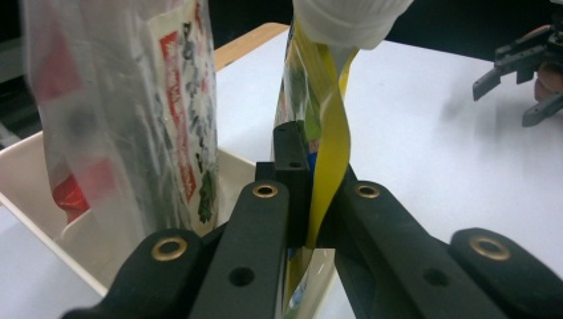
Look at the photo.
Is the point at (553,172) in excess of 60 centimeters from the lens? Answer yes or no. No.
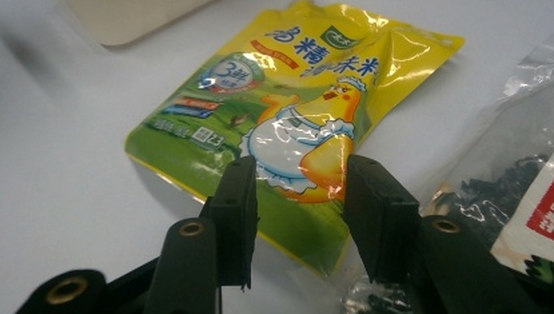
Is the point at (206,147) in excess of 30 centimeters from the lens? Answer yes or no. No.
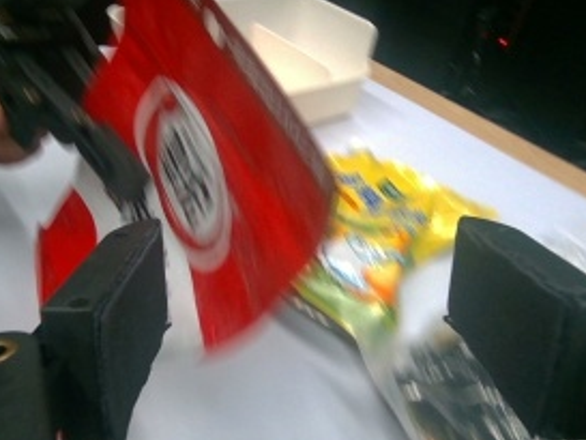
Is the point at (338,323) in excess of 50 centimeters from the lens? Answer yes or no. No.
